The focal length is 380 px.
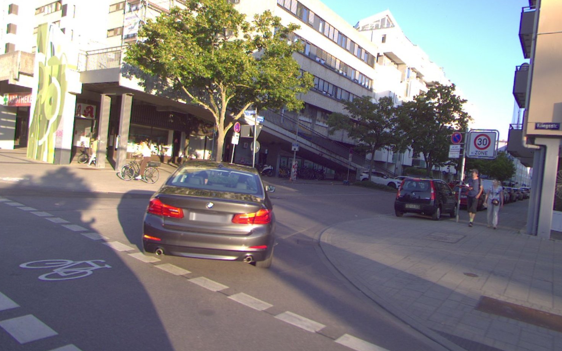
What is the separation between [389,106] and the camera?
32.7 metres

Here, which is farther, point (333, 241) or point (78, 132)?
point (78, 132)

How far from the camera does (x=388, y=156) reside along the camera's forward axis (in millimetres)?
63393

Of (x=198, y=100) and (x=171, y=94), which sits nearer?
(x=171, y=94)

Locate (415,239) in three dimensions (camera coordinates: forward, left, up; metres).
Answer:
(9.13, -3.32, -1.53)

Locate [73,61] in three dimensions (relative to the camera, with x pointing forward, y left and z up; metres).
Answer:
(22.25, 11.90, 6.30)

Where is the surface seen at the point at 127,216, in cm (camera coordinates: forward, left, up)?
(858, 341, -88)

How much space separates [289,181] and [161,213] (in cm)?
2553

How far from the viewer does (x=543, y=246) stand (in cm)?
923

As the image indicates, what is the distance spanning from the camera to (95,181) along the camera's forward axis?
1631 centimetres

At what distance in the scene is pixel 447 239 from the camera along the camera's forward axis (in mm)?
9314

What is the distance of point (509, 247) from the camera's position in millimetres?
8745

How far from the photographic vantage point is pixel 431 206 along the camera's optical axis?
44.4ft

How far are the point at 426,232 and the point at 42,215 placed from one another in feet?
30.1

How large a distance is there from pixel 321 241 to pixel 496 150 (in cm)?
741

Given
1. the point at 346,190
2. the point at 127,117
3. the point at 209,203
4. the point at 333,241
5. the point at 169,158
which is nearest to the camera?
the point at 209,203

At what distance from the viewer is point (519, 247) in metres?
8.91

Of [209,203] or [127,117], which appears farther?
[127,117]

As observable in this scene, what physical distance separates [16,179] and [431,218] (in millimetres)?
15929

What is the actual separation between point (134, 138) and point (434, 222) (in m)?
34.0

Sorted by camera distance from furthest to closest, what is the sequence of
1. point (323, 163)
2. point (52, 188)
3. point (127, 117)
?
point (323, 163) > point (127, 117) > point (52, 188)

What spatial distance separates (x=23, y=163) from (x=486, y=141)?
23.2 m

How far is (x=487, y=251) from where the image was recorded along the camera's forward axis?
8121 millimetres
